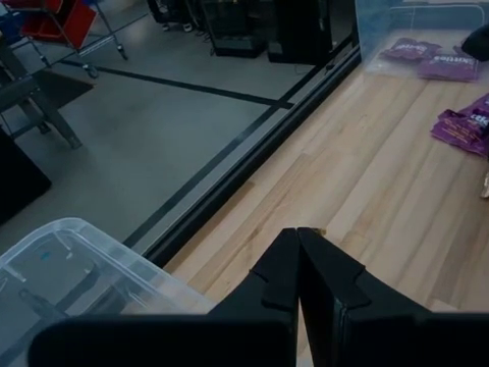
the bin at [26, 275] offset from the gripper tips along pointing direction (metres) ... 0.095
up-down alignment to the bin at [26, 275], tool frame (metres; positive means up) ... -0.081
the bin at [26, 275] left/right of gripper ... left
